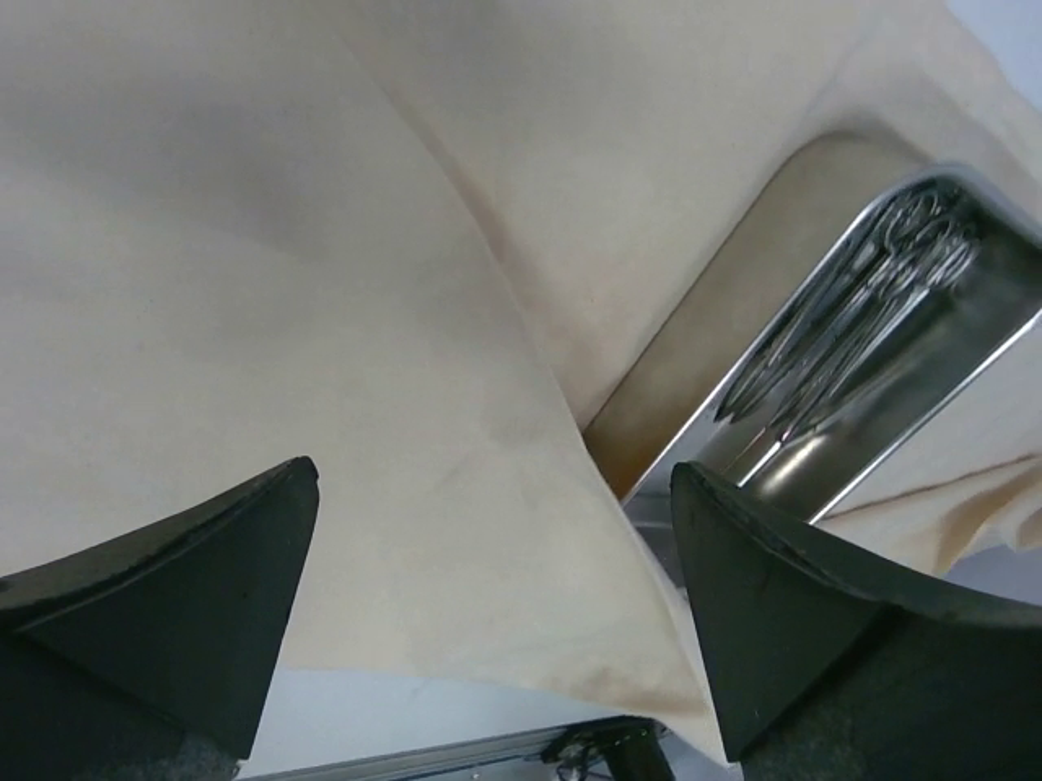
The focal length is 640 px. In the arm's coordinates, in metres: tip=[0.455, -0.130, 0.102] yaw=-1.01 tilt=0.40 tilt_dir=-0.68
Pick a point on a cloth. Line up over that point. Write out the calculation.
Cloth: at (262, 239)
Where the gripper would land: (408, 282)
Error right in the picture ≈ -0.040 m
Error up in the picture ≈ 0.024 m
Picture right, in the arm's axes = (cos(yaw), sin(yaw)) = (cos(-1.01), sin(-1.01)) = (0.532, -0.847)
Picture up, in the arm's axes = (-sin(yaw), cos(yaw)) = (0.847, 0.532)
Move = error right × picture right + error up × picture up = -0.040 × (0.532, -0.847) + 0.024 × (0.847, 0.532) = (-0.001, 0.047) m
Target = tip + move = (0.455, -0.130) + (-0.001, 0.047) = (0.454, -0.083) m
Length of the move = √((-0.001)² + 0.047²) = 0.047 m
Lined up before moving (within 0.02 m)? 0.047 ≥ 0.02, so no
